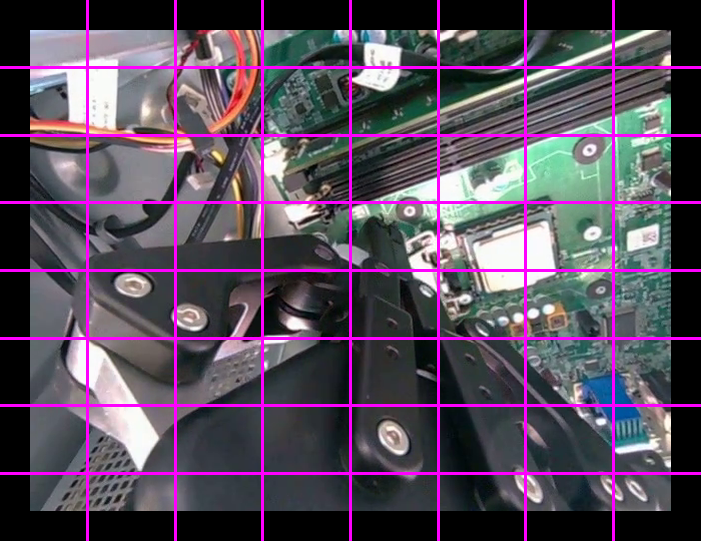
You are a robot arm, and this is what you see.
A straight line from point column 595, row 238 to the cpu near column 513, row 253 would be 1.5 in long.
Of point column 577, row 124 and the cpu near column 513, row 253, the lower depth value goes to point column 577, row 124.
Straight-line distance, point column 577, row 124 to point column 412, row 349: 4.6 in.
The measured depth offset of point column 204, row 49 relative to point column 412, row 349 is 1.6 in.
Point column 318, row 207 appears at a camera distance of 6.3 in.
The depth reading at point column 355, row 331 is 3.6 in.
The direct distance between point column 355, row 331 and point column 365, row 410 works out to 1.1 in.
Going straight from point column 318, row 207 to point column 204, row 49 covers 2.6 in.
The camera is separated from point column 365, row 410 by 2.6 in.
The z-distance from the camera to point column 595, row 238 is 6.9 in.
